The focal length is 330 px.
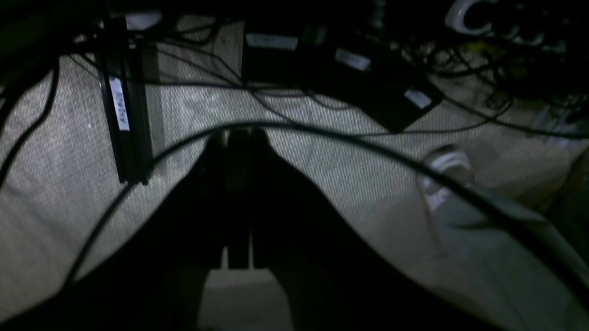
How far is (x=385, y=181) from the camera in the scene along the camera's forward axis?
2.315ft

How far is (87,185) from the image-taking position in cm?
62.6

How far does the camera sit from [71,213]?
2.183ft

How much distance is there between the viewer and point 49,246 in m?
0.718

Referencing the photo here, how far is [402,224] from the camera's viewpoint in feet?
2.576

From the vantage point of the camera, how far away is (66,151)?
57.3 centimetres
